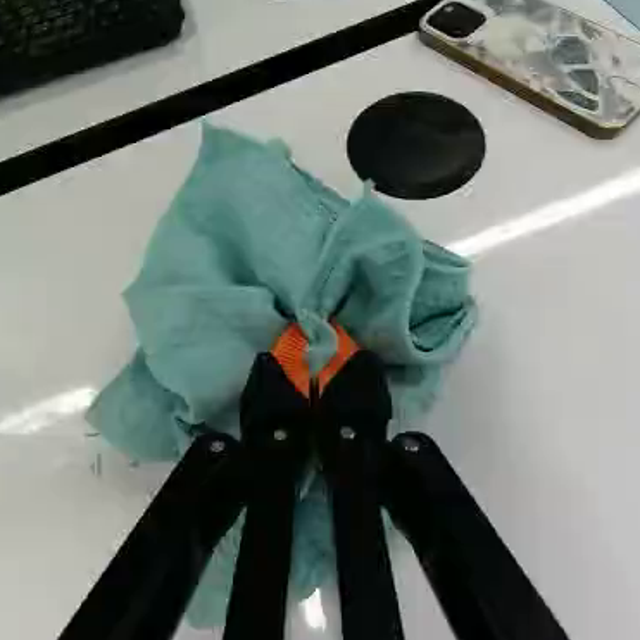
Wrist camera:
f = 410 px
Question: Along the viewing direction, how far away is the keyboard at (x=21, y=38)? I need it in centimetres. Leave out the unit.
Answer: 31.8

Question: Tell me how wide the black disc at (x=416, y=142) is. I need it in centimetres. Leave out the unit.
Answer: 8.9

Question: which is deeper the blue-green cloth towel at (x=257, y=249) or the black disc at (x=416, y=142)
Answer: black disc

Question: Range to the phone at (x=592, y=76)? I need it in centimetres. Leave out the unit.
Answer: 26.9

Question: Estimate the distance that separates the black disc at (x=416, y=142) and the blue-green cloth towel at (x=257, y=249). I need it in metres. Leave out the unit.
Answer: 0.171

